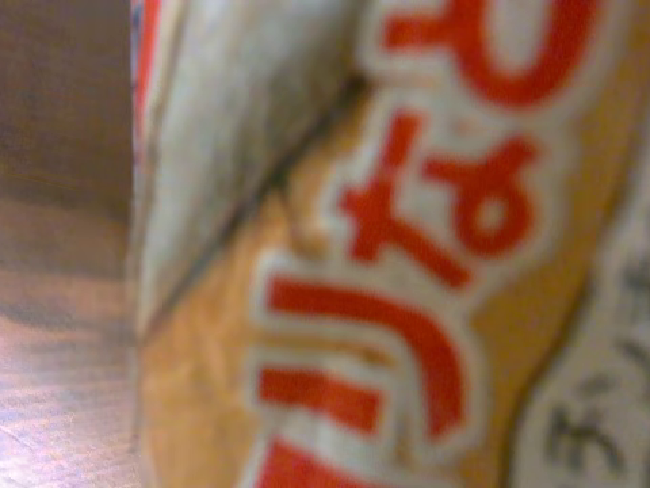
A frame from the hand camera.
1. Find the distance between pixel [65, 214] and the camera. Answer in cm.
About 16.8 centimeters.
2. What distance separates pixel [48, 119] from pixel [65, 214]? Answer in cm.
About 3.6 centimeters.
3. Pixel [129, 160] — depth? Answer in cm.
About 18.4 centimeters.
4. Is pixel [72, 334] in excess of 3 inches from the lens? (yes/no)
Yes.
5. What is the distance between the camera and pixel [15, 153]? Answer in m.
About 0.159 meters.
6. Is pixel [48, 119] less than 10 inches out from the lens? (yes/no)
Yes.
